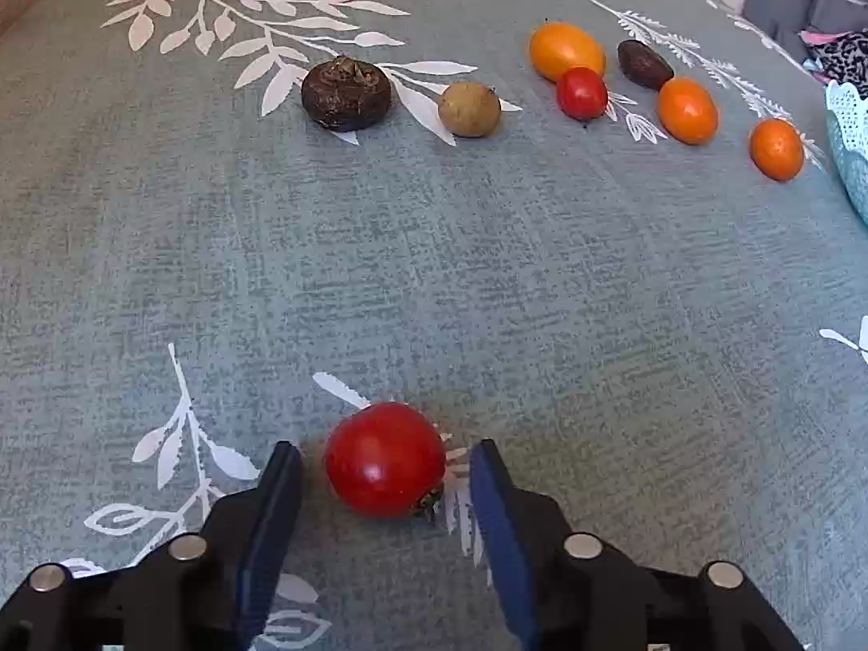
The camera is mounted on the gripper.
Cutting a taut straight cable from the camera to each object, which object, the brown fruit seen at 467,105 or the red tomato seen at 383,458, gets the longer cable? The brown fruit.
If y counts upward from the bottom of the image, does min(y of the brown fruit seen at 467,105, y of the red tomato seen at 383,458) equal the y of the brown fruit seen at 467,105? No.
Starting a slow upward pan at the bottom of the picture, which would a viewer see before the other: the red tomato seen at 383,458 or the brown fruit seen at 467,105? The red tomato.
